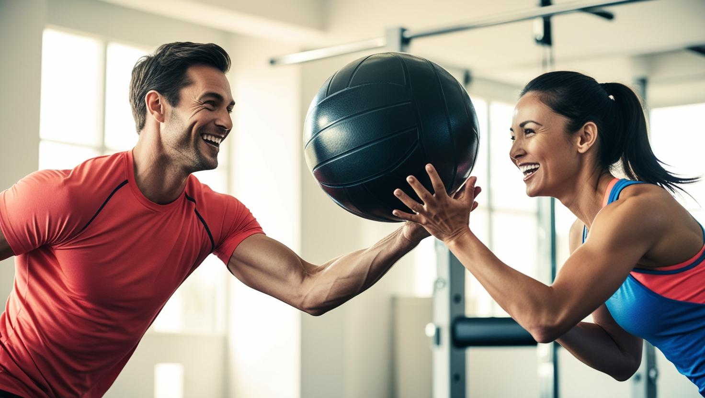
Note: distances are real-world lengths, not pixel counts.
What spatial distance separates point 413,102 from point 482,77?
10.6 feet

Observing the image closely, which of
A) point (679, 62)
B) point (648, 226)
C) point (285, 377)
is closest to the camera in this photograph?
point (648, 226)

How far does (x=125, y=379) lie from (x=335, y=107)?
3.56 m

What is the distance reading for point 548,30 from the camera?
3590 millimetres

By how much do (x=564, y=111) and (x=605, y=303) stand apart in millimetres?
551

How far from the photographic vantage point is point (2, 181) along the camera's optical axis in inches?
161

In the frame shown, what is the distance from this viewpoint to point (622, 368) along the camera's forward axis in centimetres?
217

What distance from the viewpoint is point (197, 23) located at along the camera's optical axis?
5.43m

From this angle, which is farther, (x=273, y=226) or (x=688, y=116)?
(x=273, y=226)

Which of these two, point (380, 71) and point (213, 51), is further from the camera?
point (213, 51)

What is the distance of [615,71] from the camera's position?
438 cm

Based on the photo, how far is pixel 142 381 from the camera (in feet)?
16.1

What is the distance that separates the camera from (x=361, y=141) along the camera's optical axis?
1.76 metres

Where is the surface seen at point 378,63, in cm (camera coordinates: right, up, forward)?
(6, 34, 186)

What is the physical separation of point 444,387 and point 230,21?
2817mm

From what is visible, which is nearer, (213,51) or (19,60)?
(213,51)

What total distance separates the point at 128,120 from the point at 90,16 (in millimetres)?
716

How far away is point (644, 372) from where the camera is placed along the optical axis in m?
3.74

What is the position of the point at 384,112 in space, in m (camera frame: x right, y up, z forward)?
(0.07, 0.20, 1.75)

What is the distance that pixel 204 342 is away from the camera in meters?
5.39

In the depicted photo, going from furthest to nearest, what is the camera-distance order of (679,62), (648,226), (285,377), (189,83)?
(285,377) → (679,62) → (189,83) → (648,226)

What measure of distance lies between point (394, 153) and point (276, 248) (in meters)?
0.69

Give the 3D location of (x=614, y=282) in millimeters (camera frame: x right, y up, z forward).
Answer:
(582, -185, 1674)
